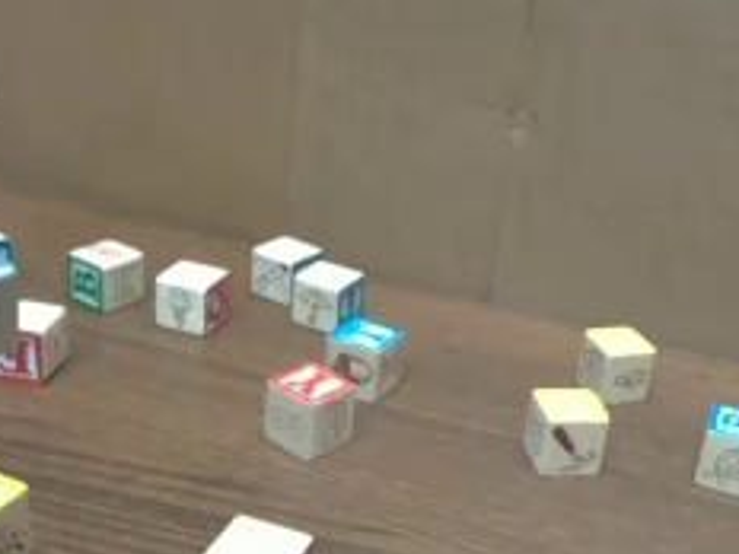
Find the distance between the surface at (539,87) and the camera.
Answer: 60.1 cm.
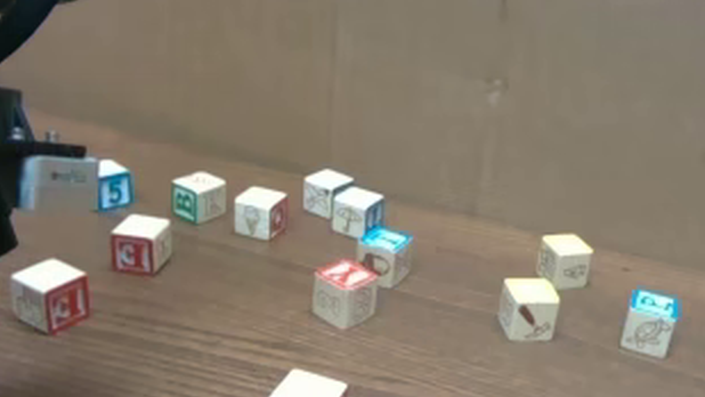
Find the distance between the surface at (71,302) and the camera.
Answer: 45.6 cm.
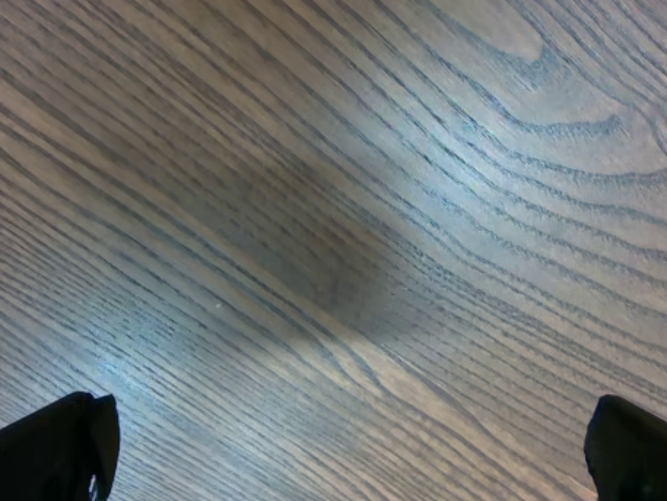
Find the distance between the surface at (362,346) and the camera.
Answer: 19.1 cm.
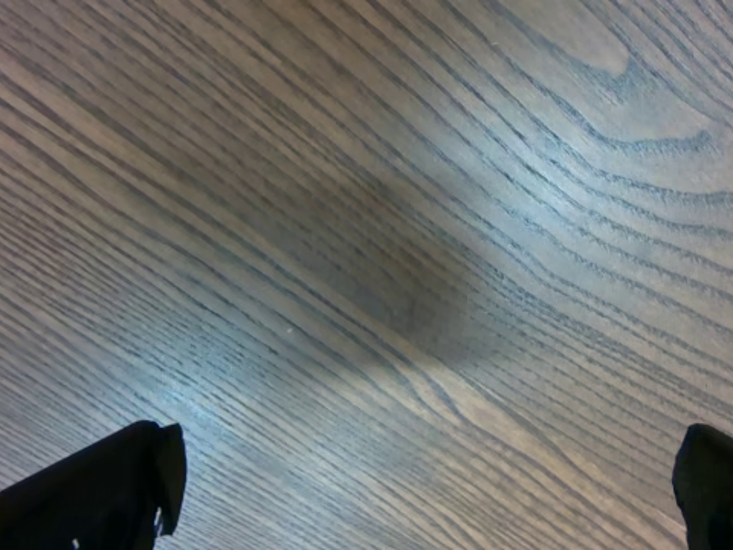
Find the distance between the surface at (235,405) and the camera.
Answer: 19.6 cm.
